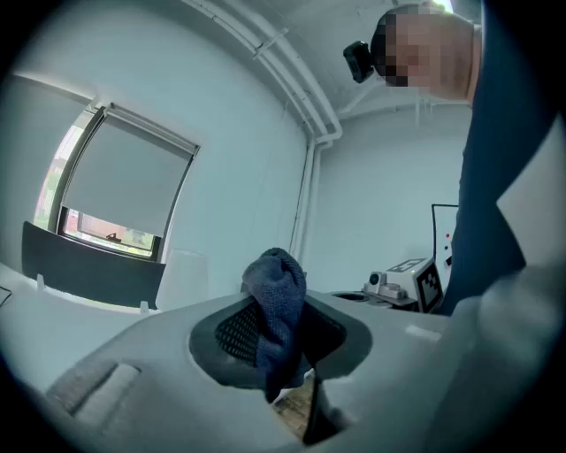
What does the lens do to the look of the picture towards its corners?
The wide fisheye lens bends straight lines and leaves the corners dark.
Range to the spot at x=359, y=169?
Approximately 1418 mm.
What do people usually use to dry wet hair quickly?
A hair dryer
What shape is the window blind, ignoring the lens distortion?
The window blind is rectangular.
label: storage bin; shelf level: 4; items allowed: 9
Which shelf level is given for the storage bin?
The storage bin goes on shelf level 4.
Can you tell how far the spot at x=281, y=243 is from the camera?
Estimated at 1279 mm.
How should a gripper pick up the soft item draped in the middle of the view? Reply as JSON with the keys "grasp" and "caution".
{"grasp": "pinch a thick fold of the fabric and lift it slowly", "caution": "keep loose ends from snagging on nearby parts"}
